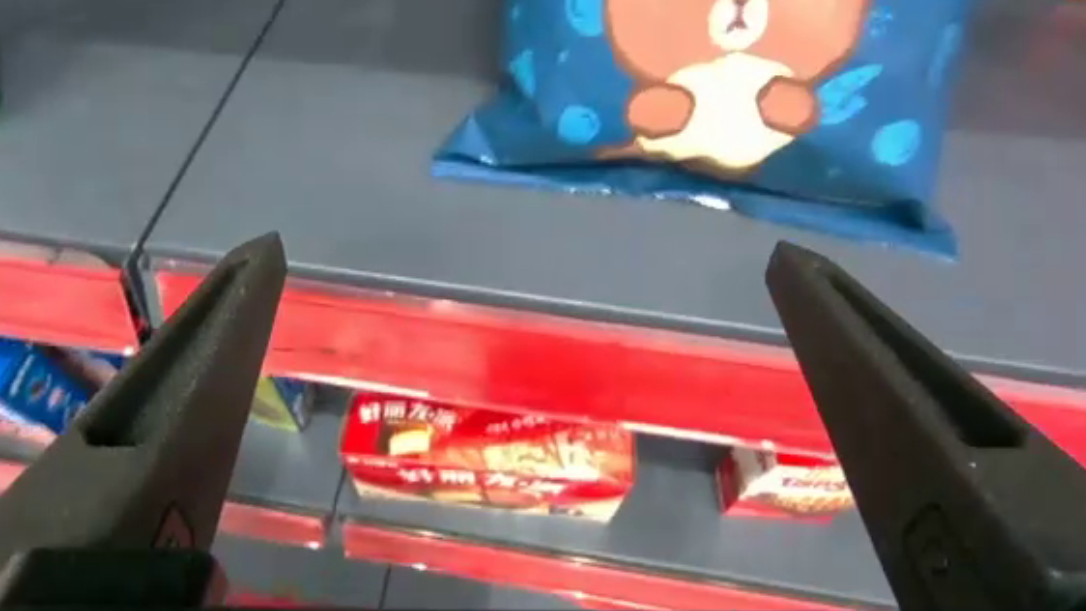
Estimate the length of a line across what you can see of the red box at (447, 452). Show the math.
Physical span: about 24.2 cm
Edges: (343, 442), (633, 472)
Span in pixels = sqrt((633 - 343)^2 + (472 - 442)^2) = 292 px
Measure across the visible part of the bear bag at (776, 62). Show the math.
Physical span: about 16.0 cm
Edges: (506, 22), (947, 88)
Span in pixels = sqrt((947 - 506)^2 + (88 - 22)^2) = 446 px
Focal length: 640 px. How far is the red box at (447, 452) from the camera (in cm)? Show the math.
Distance = focal length * physical span / span in pixels = 640 * 24.2 / 292 = 53.0 cm
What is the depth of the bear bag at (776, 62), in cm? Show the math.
Distance = focal length * physical span / span in pixels = 640 * 16.0 / 446 = 23.0 cm
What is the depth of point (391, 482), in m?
0.563
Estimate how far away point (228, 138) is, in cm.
29.2
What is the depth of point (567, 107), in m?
0.231
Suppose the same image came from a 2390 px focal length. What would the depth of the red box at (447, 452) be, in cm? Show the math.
Distance = focal length * physical span / span in pixels = 2390 * 24.2 / 292 = 198.1 cm
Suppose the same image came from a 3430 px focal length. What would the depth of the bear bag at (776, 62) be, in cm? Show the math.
Distance = focal length * physical span / span in pixels = 3430 * 16.0 / 446 = 123.0 cm
